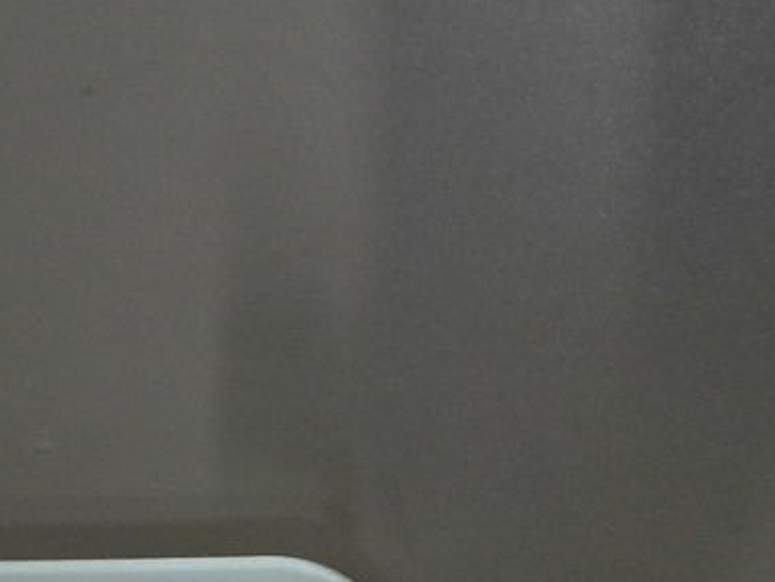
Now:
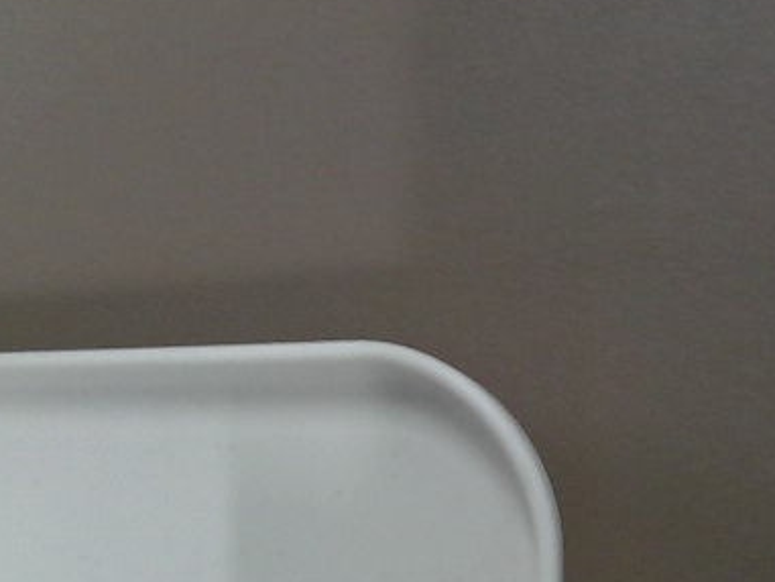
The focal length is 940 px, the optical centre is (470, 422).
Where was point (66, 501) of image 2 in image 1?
out of view
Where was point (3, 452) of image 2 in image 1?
out of view
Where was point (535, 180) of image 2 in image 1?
out of view
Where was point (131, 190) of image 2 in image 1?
out of view
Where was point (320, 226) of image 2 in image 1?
out of view
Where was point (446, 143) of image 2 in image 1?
out of view
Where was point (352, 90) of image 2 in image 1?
out of view
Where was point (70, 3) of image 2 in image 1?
out of view
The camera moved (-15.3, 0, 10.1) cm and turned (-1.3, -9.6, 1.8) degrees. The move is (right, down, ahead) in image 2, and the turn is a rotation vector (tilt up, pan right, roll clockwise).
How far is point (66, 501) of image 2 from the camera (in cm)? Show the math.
Same point in image 1: out of view, so can't triangulate
Depth ≈ 19.9 cm
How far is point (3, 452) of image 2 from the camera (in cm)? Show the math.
Same point in image 1: out of view, so can't triangulate
Depth ≈ 20.4 cm
